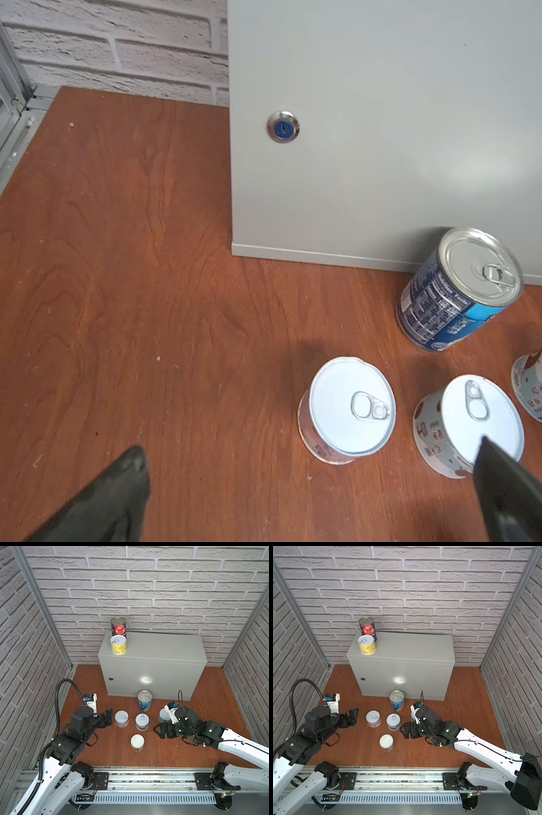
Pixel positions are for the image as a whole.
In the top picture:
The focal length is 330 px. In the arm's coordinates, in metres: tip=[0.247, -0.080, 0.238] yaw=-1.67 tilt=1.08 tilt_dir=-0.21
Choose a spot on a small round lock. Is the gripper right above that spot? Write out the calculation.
Small round lock: at (283, 126)
Going straight down, the gripper lands at: (257, 498)
Gap right in the picture: about -0.009 m, after correcting for the viewing angle (in raw pixels, the point is right of the landing spot)
Gap up in the picture: about 0.229 m
Picture right, in the arm's axes = (cos(yaw), sin(yaw)) = (cos(-1.67), sin(-1.67)) = (-0.099, -0.995)
Picture up, in the arm's axes = (-sin(yaw), cos(yaw)) = (0.995, -0.099)
Move = gap right * picture right + gap up * picture up = -0.009 * (-0.099, -0.995) + 0.229 * (0.995, -0.099) = (0.229, -0.014) m
Goal = tip + move = (0.247, -0.080) + (0.229, -0.014) = (0.476, -0.094) m
Length of the move = sqrt(0.229^2 + (-0.014)^2) = 0.229 m
Lined up (within 0.02 m)? 0.229 >= 0.02, so no
